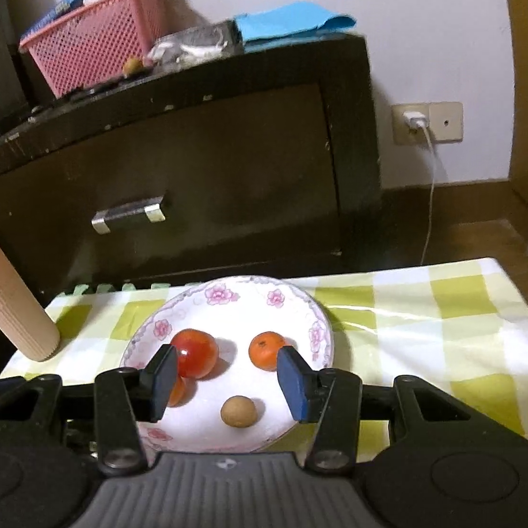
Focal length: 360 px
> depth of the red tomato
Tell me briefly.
Roughly 28.7 centimetres.
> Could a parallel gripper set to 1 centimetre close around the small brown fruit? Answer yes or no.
no
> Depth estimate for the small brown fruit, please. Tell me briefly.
24.6 centimetres from the camera.
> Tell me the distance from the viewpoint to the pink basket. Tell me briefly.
47.8 centimetres from the camera.
